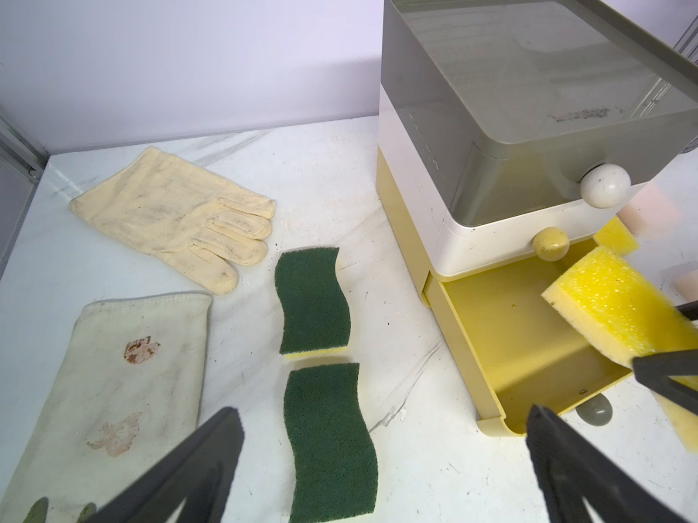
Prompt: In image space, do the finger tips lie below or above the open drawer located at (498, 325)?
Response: Below.

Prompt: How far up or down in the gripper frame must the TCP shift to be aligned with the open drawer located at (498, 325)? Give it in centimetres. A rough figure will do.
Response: Down by 13 centimetres.

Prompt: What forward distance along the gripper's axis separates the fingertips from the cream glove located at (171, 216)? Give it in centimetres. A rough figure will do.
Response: About 30 centimetres.

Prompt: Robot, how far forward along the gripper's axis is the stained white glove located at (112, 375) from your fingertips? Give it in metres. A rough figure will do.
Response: About 0.14 metres.

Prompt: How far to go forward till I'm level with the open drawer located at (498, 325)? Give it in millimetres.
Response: About 203 millimetres.

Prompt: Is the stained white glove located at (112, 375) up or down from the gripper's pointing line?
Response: Down.

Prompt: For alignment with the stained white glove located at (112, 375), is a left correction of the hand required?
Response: Yes.

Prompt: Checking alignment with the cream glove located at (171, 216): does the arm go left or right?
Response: Left.

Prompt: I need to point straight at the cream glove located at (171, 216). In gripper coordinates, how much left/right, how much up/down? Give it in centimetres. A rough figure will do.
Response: Left by 28 centimetres, then down by 4 centimetres.

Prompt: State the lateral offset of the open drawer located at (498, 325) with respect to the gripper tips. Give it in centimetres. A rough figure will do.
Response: Right by 13 centimetres.

